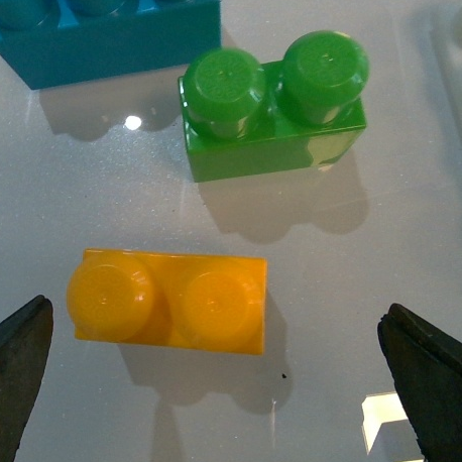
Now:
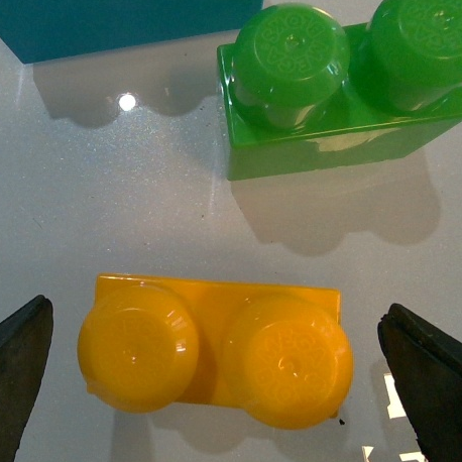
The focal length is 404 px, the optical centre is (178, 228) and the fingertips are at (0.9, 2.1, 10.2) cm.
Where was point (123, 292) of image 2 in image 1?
[101, 256]
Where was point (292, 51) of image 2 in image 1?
[221, 82]
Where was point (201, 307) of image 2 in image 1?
[161, 272]
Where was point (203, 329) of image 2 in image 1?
[162, 289]
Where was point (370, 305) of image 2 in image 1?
[311, 283]
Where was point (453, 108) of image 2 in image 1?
[353, 121]
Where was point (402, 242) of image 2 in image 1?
[337, 232]
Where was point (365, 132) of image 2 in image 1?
[287, 141]
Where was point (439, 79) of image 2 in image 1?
[331, 100]
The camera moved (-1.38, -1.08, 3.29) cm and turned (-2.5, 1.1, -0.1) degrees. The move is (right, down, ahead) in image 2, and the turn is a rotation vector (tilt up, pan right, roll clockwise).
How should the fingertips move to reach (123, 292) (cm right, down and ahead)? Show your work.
Same point in image 1: (101, 256)
Lens distortion: small
With the camera's turn undone = (101, 256) rotated by (2.5, -1.1, 0.1) degrees = (93, 238)
Parallax in y = 238 - 292 = -54 px
Pixels from centre = 238 - 228 = 10 px
Depth = (focal length * move down - pixels from centre * move ahead) / parallax = (404 * (-1.08) - 10 * 3.29) / (-54) = (-436.32 - 32.9) / (-54) = -469.22 / (-54) = 8.7 cm
Right of the camera = (x - centre x) * depth / focal length = (123 - 178) * 8.7 / 404 = -1.2 cm
Down from the camera = (y - centre y) * depth / focal length = (292 - 228) * 8.7 / 404 = 1.4 cm
From the fingertips = (right, down, depth) - fingertips = (-1.2, 1.4, 8.7) - (0.9, 2.1, 10.2) = (-2.1, -0.7, -1.5) cm
Between the fingers? maybe
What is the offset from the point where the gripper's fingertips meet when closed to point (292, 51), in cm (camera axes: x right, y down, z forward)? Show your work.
Same point in image 1: (221, 82)
Lens distortion: small
With the camera's turn undone = (221, 82) rotated by (2.5, -1.1, 0.1) degrees = (214, 62)
Parallax in x = 214 - 292 = -78 px
Pixels from centre = 214 - 178 = 36 px
Depth = (focal length * move right - pixels from centre * move ahead) / parallax = (404 * (-1.38) - 36 * 3.29) / (-78) = (-557.52 - 118.44) / (-78) = -675.96 / (-78) = 8.7 cm
Right of the camera = (x - centre x) * depth / focal length = (292 - 178) * 8.7 / 404 = 2.5 cm
Down from the camera = (y - centre y) * depth / focal length = (51 - 228) * 8.7 / 404 = -3.8 cm
From the fingertips = (right, down, depth) - fingertips = (2.5, -3.8, 8.7) - (0.9, 2.1, 10.2) = (1.6, -5.9, -1.5) cm
Between the fingers? no
